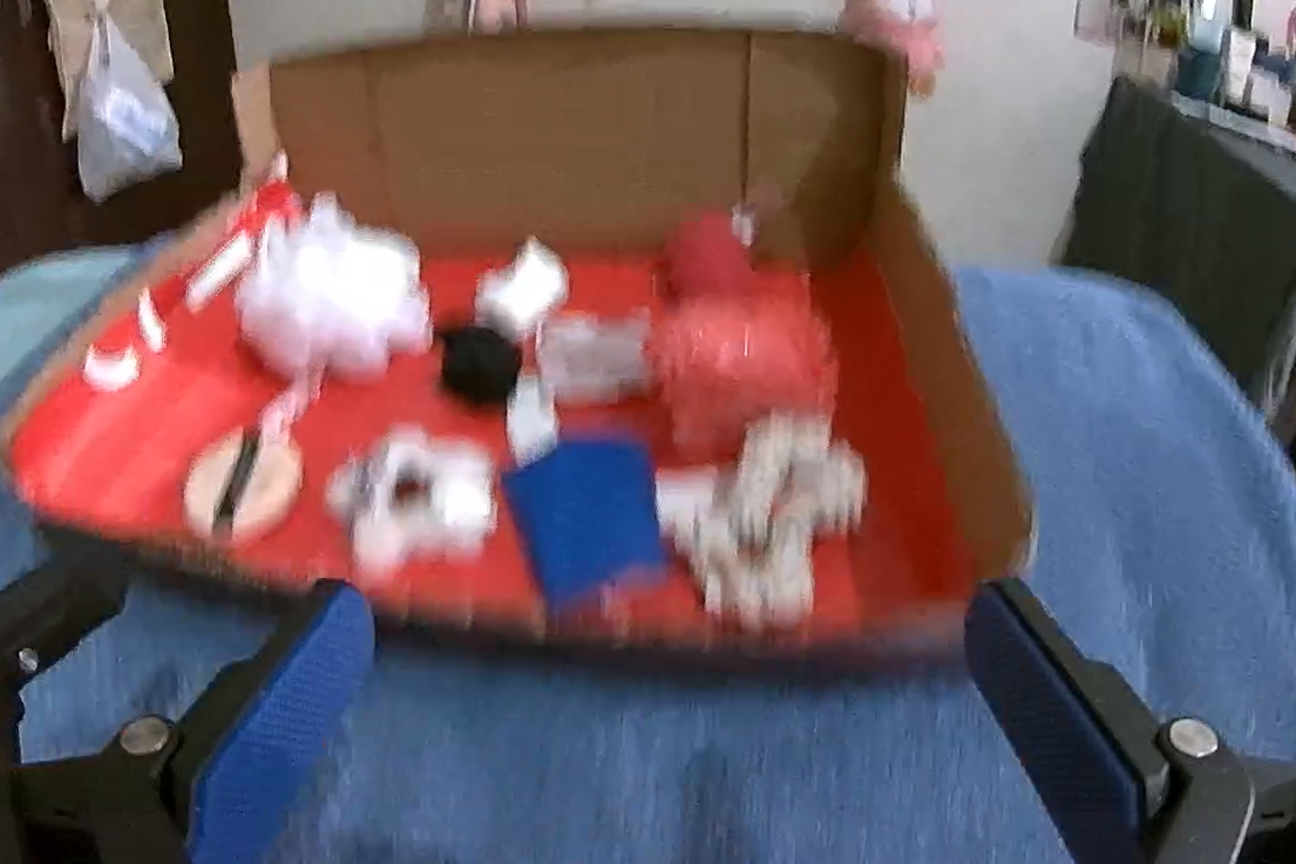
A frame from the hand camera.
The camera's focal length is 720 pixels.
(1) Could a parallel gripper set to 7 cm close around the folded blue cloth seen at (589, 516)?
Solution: Yes
